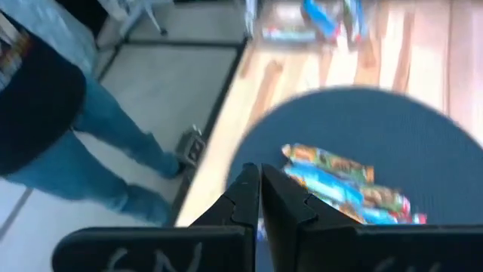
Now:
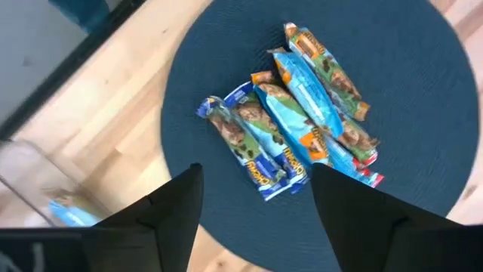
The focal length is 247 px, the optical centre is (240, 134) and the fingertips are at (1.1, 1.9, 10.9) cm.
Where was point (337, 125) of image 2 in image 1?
[355, 195]
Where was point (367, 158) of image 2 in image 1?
[401, 206]
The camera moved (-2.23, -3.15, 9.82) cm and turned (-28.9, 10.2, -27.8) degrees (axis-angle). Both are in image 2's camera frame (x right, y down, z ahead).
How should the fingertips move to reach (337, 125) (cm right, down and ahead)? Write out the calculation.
Same point in image 1: (355, 195)
Lens distortion: small
Without the rotation = (355, 195) rotated by (28.9, -10.2, 27.8) degrees = (294, 105)
Shift in x = 294 - 337 = -43 px
Pixels from centre = 294 - 240 = 54 px
Depth = (focal length * move right - pixels from centre * move ahead) / shift = (247 * (-2.23) - 54 * 9.82) / (-43) = (-550.81 - 530.28) / (-43) = -1081.09 / (-43) = 25.1 cm
Right of the camera ≈ 10.0 cm
Down from the camera ≈ -0.8 cm
Offset = (right, down, depth) - fingertips = (10.0, -0.8, 25.1) - (1.1, 1.9, 10.9) = (8.9, -2.7, 14.2) cm
Would closing now pinch that exact spot? no
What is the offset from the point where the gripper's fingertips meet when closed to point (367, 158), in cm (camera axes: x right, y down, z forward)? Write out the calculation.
Same point in image 1: (401, 206)
Lens distortion: small
Without the rotation = (401, 206) rotated by (28.9, -10.2, 27.8) degrees = (320, 130)
Shift in x = 320 - 367 = -47 px
Pixels from centre = 320 - 240 = 80 px
Depth = (focal length * move right - pixels from centre * move ahead) / shift = (247 * (-2.23) - 80 * 9.82) / (-47) = (-550.81 - 785.6) / (-47) = -1336.41 / (-47) = 28.4 cm
Right of the camera ≈ 14.8 cm
Down from the camera ≈ 2.8 cm
Offset = (right, down, depth) - fingertips = (14.8, 2.8, 28.4) - (1.1, 1.9, 10.9) = (13.7, 0.9, 17.5) cm
Would closing now pinch that exact spot? no
